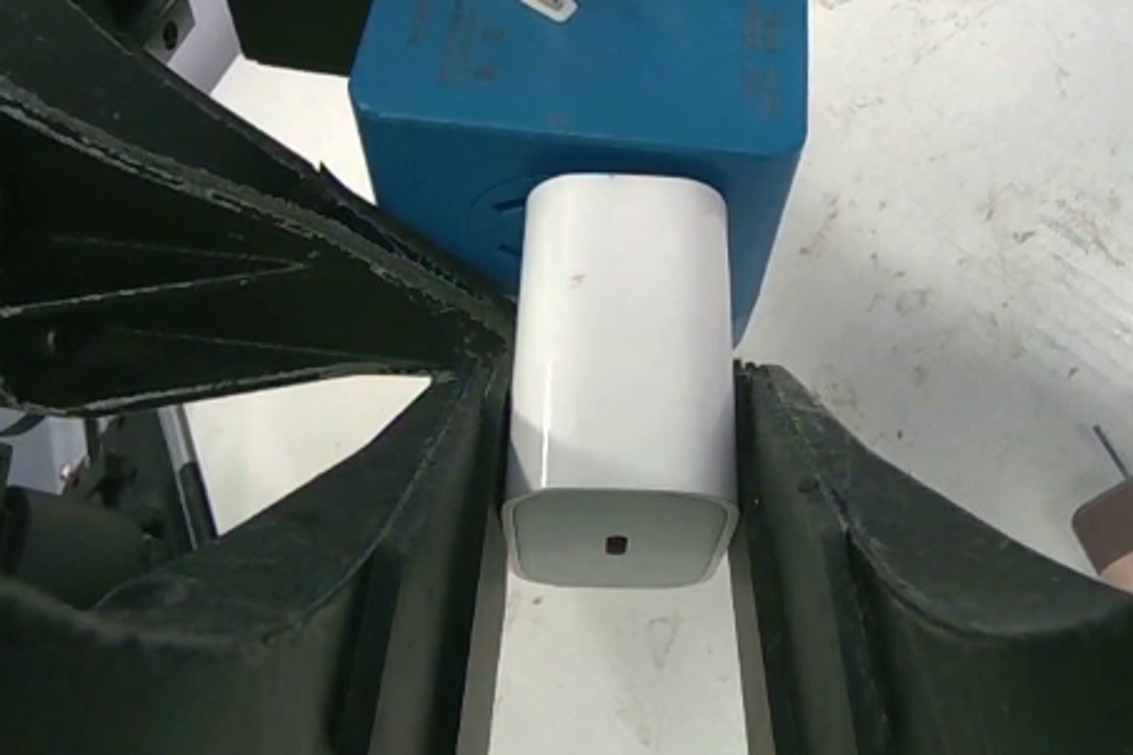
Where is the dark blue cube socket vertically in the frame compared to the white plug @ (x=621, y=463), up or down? up
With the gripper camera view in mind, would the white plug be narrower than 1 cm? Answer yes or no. no
